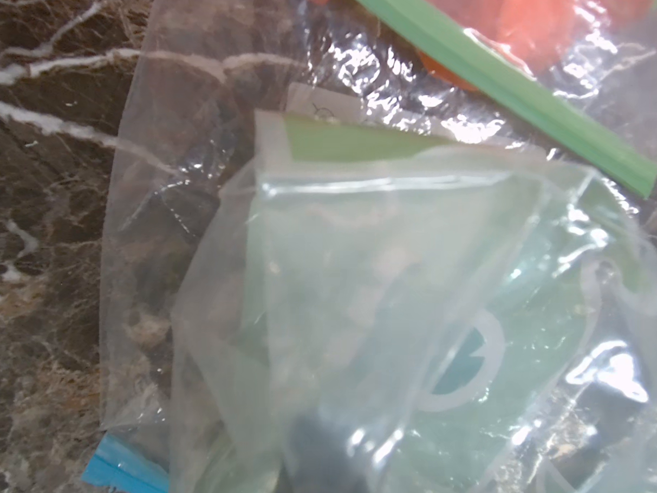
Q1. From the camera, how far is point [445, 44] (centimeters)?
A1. In camera coordinates, point [445, 44] has a depth of 10.7 cm.

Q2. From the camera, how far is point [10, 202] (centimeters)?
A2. In camera coordinates, point [10, 202] has a depth of 12.8 cm.

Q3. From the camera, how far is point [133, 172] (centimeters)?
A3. In camera coordinates, point [133, 172] has a depth of 13.9 cm.

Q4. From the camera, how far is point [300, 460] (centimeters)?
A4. In camera coordinates, point [300, 460] has a depth of 7.8 cm.

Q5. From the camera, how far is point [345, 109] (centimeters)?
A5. In camera coordinates, point [345, 109] has a depth of 16.6 cm.

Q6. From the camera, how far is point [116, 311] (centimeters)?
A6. In camera coordinates, point [116, 311] has a depth of 13.4 cm.

